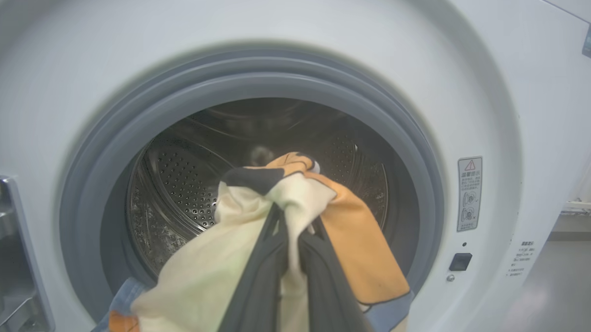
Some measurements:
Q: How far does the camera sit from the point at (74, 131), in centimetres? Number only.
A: 14.8
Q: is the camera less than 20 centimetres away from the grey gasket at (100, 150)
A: yes
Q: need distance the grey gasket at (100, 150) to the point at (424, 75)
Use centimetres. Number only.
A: 23.1
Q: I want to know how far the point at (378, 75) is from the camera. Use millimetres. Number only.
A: 175
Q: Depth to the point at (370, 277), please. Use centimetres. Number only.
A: 10.9
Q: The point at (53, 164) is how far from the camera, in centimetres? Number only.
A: 15.1
